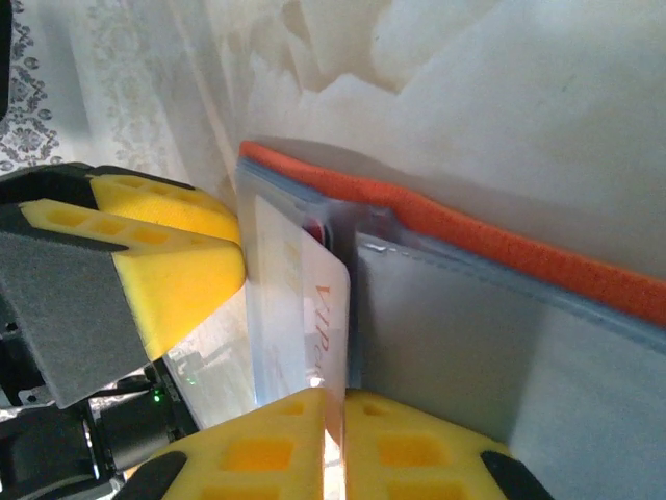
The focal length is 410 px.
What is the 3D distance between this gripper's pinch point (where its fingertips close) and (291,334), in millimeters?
27

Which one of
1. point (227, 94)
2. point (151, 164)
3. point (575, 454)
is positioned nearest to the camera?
point (575, 454)

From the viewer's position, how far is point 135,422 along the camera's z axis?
0.37 meters

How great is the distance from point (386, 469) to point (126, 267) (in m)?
0.08

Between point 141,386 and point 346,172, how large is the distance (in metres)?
0.39

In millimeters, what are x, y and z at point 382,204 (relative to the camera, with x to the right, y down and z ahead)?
(10, -10, 84)

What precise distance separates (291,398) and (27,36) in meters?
0.61

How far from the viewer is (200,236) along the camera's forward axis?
131 mm

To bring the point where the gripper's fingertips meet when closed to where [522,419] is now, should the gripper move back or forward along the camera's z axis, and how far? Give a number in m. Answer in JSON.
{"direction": "back", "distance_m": 0.030}

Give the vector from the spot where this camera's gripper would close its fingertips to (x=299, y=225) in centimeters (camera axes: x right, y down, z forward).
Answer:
(-0.9, -4.2, 0.4)

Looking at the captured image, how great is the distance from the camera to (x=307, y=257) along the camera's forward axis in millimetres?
95

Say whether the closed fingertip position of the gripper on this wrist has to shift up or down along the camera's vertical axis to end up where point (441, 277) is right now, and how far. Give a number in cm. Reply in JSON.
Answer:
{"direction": "up", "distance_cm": 3.1}

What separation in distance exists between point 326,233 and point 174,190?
97mm

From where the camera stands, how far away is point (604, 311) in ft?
0.17

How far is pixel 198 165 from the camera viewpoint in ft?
0.60

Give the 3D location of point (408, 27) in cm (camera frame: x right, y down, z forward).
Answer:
(1.3, -3.9, 7.0)

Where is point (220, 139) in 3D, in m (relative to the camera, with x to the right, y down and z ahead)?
(-0.043, -0.044, 0.154)

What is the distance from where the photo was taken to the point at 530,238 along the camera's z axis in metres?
0.06

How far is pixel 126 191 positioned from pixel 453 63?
0.13 m

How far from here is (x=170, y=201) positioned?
154 mm

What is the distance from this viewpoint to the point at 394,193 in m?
0.08

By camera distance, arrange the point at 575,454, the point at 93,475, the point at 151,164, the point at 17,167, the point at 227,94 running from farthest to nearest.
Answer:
1. the point at 17,167
2. the point at 93,475
3. the point at 151,164
4. the point at 227,94
5. the point at 575,454

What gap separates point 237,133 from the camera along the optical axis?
14.0 centimetres

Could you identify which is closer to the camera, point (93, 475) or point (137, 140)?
point (137, 140)

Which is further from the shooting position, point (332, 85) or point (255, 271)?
point (255, 271)

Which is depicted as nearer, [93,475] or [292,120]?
[292,120]
